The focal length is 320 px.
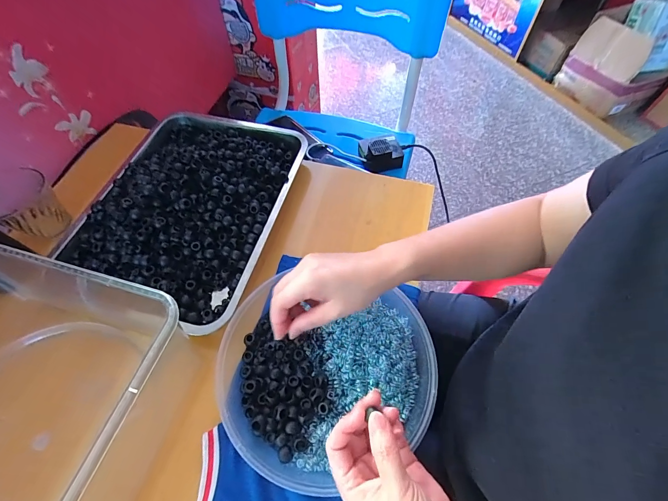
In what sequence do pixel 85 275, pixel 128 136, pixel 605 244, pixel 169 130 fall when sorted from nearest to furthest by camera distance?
pixel 605 244 < pixel 85 275 < pixel 169 130 < pixel 128 136

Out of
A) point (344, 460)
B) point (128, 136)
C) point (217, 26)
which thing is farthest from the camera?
point (217, 26)

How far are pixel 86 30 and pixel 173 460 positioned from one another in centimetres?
168.1

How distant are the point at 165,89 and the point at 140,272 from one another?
4.159 ft

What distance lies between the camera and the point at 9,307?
16.67 inches

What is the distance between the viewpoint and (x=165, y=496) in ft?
1.039

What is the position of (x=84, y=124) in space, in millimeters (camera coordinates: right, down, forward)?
(-489, -246, 627)

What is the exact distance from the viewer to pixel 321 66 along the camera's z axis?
2.249m

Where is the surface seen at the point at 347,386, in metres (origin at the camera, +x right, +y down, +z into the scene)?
(0.014, 0.148, 0.349)

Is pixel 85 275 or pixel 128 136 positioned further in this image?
pixel 128 136

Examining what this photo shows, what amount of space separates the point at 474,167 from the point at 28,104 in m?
1.494

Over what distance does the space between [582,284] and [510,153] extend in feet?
5.472

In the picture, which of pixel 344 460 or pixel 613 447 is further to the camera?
pixel 344 460

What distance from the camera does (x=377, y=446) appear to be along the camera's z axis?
0.239 metres

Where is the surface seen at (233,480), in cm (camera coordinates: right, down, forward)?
(-10.0, 23.0, 32.0)

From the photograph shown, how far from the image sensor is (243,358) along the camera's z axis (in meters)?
0.371

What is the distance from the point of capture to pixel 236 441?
305 millimetres

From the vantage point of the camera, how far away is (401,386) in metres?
0.346

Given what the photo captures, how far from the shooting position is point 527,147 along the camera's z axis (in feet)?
5.661

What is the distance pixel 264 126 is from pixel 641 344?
21.43 inches

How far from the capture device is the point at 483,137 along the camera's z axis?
1703 millimetres

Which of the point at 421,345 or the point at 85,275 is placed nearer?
the point at 85,275

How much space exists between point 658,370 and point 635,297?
0.135 ft
